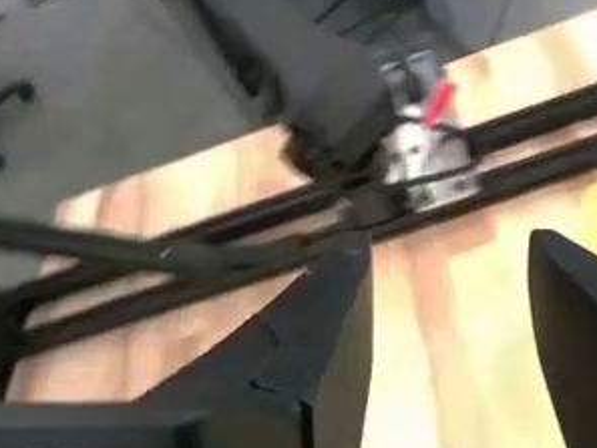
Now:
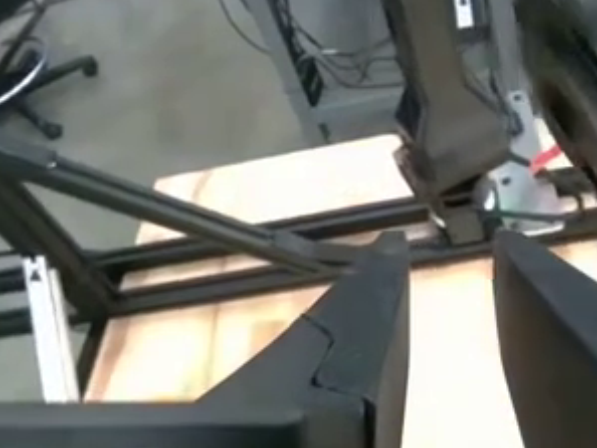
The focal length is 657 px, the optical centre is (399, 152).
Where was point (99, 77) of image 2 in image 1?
[36, 100]
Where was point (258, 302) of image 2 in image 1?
[168, 320]
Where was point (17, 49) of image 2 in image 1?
out of view
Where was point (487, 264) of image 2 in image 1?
[403, 241]
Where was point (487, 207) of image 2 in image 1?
[389, 181]
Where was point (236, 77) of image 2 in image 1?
[175, 79]
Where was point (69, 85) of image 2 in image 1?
[6, 113]
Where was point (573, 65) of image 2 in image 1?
moved
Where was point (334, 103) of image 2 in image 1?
hidden
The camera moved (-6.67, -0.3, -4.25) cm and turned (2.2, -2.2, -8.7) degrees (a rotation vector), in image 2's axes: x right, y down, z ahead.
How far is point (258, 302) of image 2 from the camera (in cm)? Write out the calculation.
In image 1: (168, 320)
Lens distortion: small
Without the rotation = (168, 320) rotated by (-2.2, 2.2, 8.7) degrees = (169, 310)
Disparity in x = 169 - 258 = -89 px
Pixels from centre = 169 - 399 = -230 px
Depth = (focal length · move right - pixels from centre · move ahead) / disparity = (657 · (-6.67) - (-230) · (-4.25)) / (-89) = (-4382.19 - 977.5) / (-89) = -5359.69 / (-89) = 60.2 cm
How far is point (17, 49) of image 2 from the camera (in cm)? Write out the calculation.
In image 1: out of view, so can't triangulate
Estimated depth ≈ 279.1 cm
